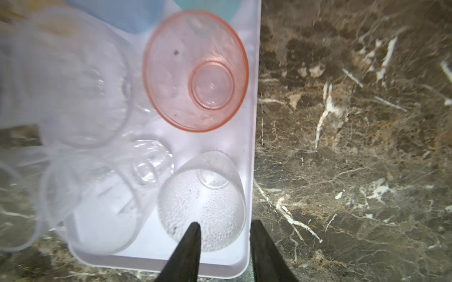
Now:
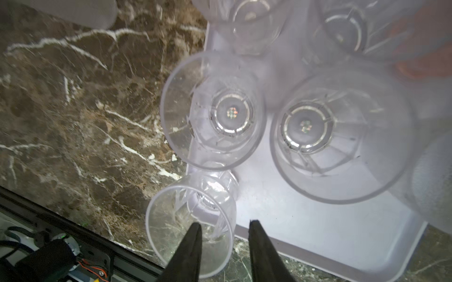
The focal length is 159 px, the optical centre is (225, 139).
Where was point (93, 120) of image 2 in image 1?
out of view
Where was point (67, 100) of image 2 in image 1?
out of view
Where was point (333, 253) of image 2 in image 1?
[207, 258]
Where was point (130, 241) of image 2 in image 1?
out of view
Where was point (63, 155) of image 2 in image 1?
out of view
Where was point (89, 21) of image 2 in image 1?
out of view
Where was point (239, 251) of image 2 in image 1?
[140, 277]
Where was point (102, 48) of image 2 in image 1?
out of view
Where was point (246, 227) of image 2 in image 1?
[137, 257]
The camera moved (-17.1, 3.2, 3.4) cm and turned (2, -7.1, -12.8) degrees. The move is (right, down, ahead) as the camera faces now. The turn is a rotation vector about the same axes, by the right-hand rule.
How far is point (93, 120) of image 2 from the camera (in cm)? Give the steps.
Same point in image 1: out of view, so can't triangulate
Depth by eye: about 26.5 cm
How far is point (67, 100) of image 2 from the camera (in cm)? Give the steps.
Same point in image 1: out of view, so can't triangulate
Depth by eye: about 27.2 cm
